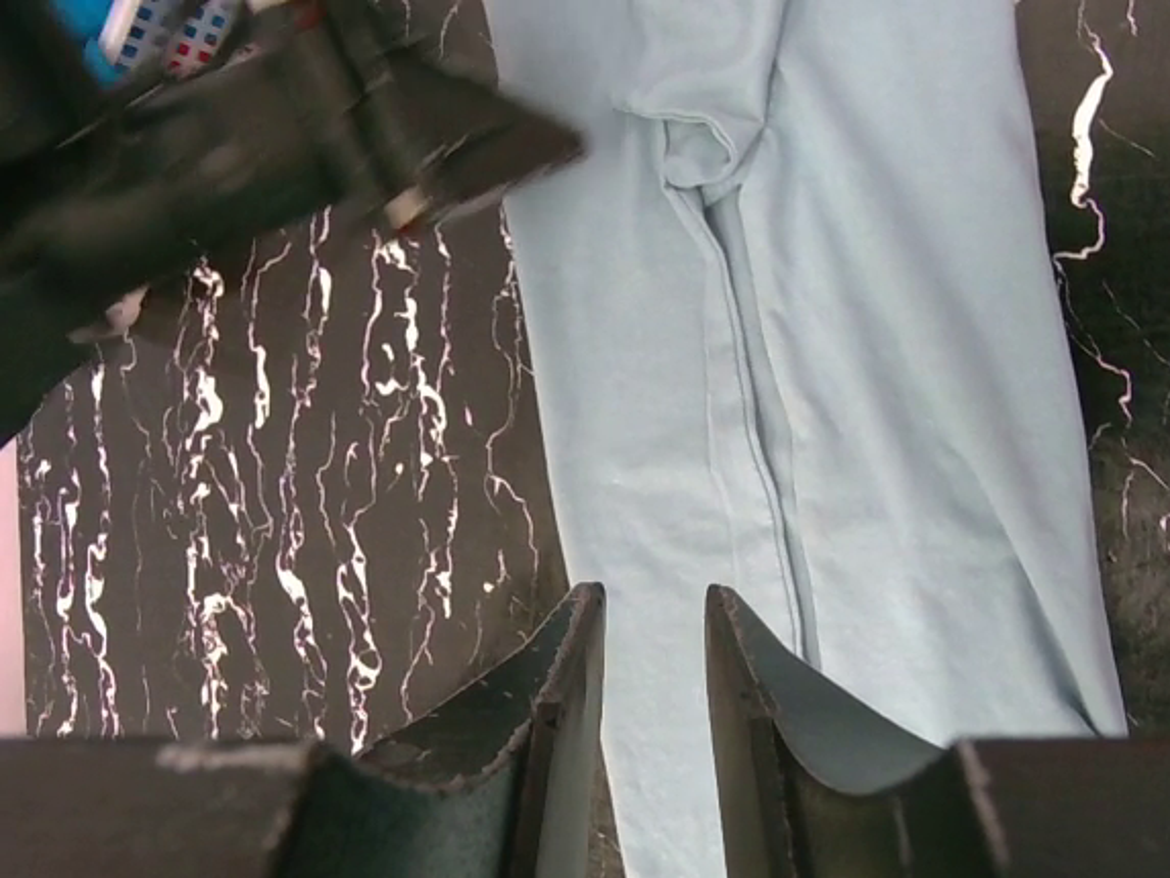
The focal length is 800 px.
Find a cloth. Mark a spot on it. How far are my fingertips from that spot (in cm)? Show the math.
Where the fingertips would meet: at (652, 603), depth ≈ 14.9 cm
Cloth: at (805, 382), depth ≈ 35.0 cm
Forward = object depth - fingertip depth = 35.0 - 14.9 = 20.1 cm
Right of the fingertips ≈ 6.5 cm
Down from the fingertips ≈ -7.0 cm
Total distance = √(forward² + right² + down²) = √(20.1² + 6.5² + (-7.0)²) = 22.3 cm
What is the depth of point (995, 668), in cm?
32.9
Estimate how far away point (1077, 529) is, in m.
0.307
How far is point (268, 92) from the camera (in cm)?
28.4
